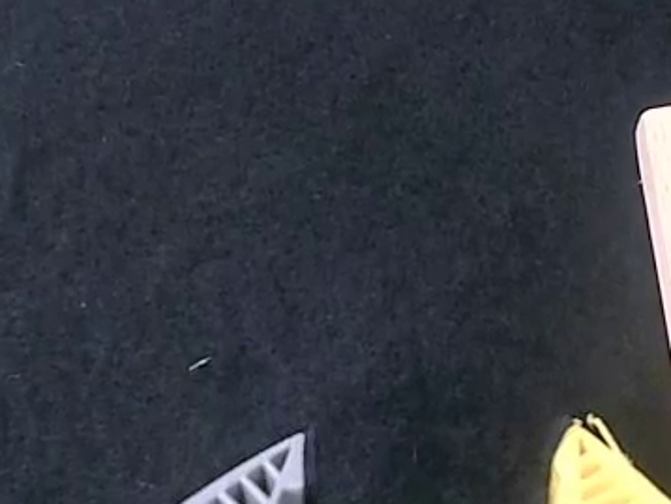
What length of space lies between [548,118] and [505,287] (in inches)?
1.49

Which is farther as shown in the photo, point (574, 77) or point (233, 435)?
point (574, 77)

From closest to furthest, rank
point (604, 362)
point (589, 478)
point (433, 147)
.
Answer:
point (589, 478), point (604, 362), point (433, 147)

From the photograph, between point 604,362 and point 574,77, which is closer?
point 604,362

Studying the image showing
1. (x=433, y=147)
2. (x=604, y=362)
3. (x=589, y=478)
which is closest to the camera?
(x=589, y=478)

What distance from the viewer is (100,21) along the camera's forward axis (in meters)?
0.201

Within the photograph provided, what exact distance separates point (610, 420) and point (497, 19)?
89 millimetres

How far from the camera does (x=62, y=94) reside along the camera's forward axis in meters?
0.194

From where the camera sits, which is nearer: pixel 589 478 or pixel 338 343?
pixel 589 478

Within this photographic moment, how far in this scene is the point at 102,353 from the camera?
0.167 metres

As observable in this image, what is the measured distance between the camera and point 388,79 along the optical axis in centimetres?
18.3

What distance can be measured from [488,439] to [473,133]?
6.3 cm

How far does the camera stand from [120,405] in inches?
6.36

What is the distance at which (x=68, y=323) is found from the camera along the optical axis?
17.1cm

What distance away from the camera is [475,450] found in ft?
0.488

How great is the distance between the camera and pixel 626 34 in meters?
0.180

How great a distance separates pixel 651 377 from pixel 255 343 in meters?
0.073

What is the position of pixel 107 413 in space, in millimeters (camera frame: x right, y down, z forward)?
(-43, 31, 161)

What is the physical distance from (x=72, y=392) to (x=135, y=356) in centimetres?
1.4

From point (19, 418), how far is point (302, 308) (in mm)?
58

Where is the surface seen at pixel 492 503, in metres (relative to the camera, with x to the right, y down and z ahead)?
(0.027, 0.044, 0.144)

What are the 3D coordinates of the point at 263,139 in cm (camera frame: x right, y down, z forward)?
(-1.5, -2.3, 18.2)

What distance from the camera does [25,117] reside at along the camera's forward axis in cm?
19.3
